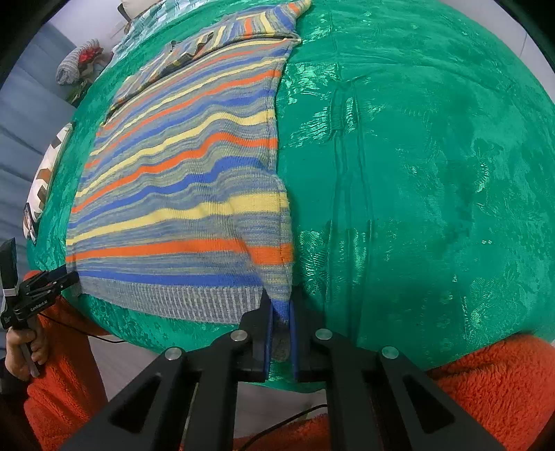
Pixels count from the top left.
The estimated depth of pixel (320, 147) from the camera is 12.8 cm.
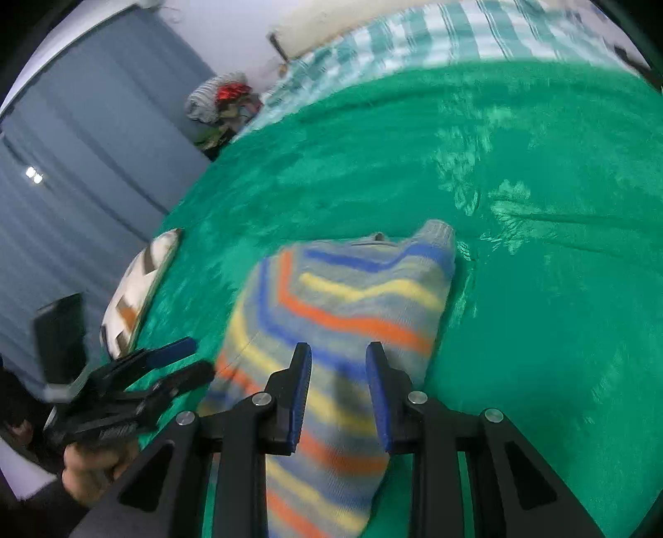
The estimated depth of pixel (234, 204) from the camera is 47.5 cm.
